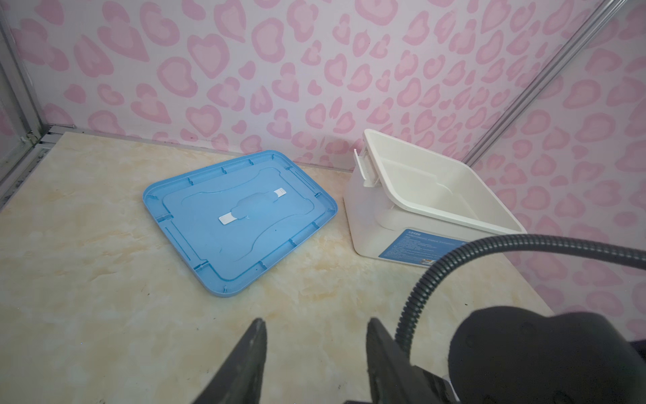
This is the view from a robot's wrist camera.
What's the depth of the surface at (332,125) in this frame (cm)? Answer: That's 62.2 centimetres.
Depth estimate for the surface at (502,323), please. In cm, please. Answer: About 12.0 centimetres from the camera.
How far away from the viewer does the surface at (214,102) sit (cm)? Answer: It's about 50.4 centimetres away.
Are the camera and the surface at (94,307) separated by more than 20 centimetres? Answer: yes
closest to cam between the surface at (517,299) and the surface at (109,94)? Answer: The surface at (109,94) sits closer.
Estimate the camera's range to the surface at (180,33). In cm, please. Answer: About 41.1 centimetres.
